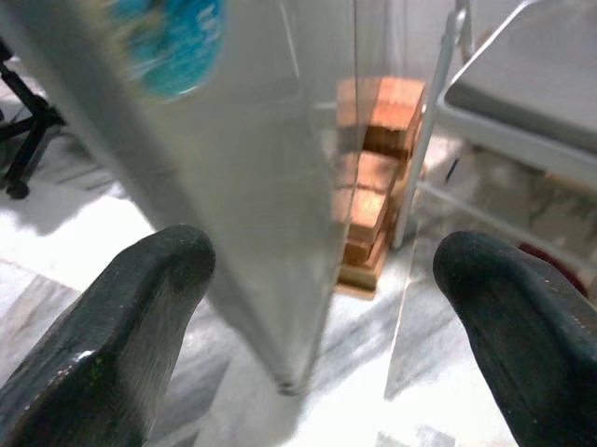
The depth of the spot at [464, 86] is 604 millimetres.
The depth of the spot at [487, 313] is 80 millimetres.
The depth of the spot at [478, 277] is 83 millimetres.
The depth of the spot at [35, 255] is 1082 millimetres.
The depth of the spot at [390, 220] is 873 millimetres.
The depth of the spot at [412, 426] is 693 millimetres.
